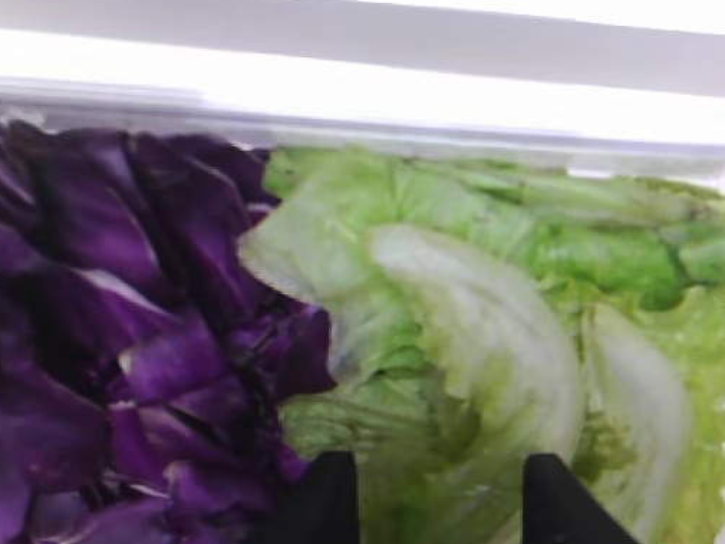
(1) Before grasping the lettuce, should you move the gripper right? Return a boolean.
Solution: True
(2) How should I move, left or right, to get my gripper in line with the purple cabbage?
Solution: left
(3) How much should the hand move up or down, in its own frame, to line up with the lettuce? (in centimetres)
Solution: 2.0 up
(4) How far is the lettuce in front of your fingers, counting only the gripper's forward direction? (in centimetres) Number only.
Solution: 0.9
